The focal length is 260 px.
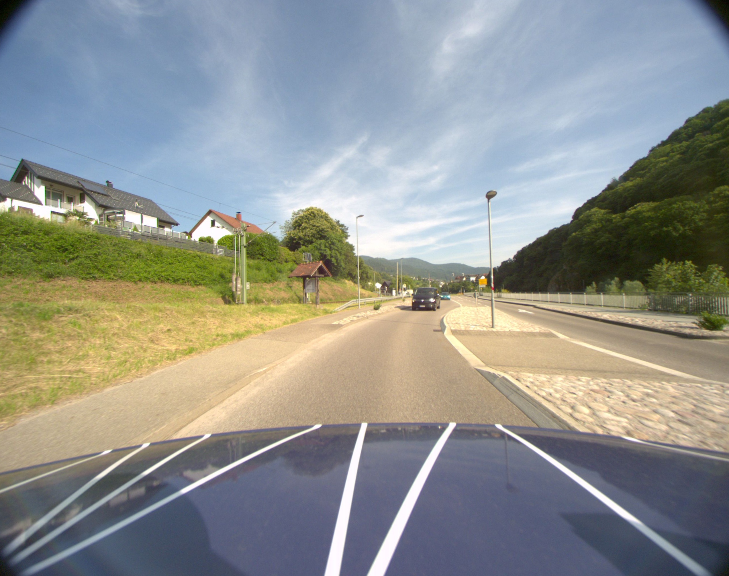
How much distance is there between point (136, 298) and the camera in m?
18.5

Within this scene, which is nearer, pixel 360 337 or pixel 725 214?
pixel 360 337

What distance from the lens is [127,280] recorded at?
19641 millimetres

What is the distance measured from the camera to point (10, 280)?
14.4 metres

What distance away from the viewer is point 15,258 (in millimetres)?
15218

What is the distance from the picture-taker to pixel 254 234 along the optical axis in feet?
132

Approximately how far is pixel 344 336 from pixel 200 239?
38.6 m

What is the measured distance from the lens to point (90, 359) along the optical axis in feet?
15.2

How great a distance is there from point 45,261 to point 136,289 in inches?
182

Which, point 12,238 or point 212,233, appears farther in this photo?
point 212,233

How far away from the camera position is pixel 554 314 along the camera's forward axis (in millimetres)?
18932

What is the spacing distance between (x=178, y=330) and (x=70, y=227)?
23.4 meters

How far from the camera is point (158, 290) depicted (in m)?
20.8

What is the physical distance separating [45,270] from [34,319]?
1684 cm

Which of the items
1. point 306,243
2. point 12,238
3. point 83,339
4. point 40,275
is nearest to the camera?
point 83,339

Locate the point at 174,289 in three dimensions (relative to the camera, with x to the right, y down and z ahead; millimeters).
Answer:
(-16278, 89, 22441)

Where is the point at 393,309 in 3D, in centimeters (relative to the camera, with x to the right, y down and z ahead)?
(233, 174, 2112)

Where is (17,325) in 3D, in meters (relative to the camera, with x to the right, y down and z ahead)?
(-6.25, 0.68, 4.70)

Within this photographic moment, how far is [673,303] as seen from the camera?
15.4 meters

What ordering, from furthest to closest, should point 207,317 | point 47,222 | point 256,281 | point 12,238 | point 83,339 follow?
1. point 256,281
2. point 47,222
3. point 12,238
4. point 207,317
5. point 83,339

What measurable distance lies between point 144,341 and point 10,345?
6.09 feet

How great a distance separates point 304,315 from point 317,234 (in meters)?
43.6

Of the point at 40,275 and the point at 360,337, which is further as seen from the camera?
the point at 40,275
